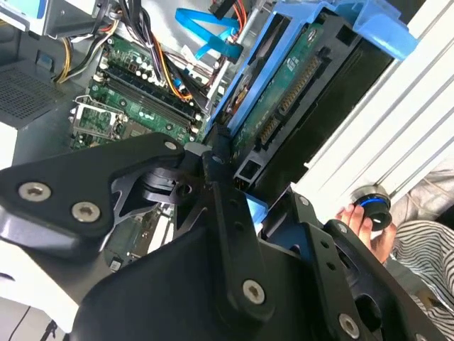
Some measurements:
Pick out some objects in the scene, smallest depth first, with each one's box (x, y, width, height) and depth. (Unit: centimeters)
1. blue ribbon cable: [175, 9, 66, 50]; 22.3 cm
2. green motherboard: [72, 36, 134, 114]; 41.0 cm

